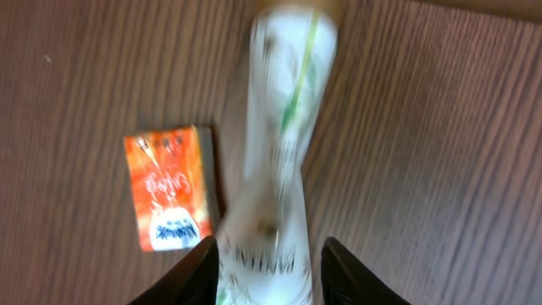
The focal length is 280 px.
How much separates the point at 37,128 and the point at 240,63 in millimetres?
154

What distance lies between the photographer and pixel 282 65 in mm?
153

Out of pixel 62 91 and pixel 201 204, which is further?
pixel 62 91

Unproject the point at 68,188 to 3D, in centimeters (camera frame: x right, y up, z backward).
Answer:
(-14.4, -2.7, -19.6)

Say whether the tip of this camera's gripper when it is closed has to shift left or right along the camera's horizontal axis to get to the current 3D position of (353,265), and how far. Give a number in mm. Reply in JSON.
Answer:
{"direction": "right", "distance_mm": 22}

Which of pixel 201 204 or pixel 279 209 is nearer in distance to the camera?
pixel 279 209

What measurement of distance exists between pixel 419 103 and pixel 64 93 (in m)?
0.239

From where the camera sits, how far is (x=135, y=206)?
0.165m

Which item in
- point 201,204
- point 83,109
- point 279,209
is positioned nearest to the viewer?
point 279,209

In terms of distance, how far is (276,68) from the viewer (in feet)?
0.502

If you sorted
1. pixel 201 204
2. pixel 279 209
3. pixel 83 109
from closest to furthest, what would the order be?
1. pixel 279 209
2. pixel 201 204
3. pixel 83 109

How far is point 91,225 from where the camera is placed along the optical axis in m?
0.196

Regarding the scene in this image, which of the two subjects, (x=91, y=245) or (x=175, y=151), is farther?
(x=91, y=245)

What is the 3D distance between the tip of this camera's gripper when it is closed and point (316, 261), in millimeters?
101

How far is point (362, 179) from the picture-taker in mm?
177

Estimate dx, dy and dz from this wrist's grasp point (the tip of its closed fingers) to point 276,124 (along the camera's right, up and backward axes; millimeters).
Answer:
(5, 50, -59)

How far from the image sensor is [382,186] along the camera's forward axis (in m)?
0.177

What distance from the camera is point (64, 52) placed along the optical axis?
0.621 ft

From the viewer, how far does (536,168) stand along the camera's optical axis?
0.168 metres

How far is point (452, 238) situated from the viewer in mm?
174

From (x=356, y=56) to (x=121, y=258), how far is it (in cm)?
21.3

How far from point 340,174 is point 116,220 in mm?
160

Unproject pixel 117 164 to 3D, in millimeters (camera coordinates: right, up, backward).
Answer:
(-106, -9, -191)

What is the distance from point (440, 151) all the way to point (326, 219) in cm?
8.4

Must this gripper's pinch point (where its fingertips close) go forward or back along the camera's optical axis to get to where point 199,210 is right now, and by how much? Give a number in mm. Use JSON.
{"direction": "forward", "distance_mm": 68}

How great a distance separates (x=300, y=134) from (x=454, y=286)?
5.61 inches

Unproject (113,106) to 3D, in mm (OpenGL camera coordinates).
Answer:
(-107, 31, -189)
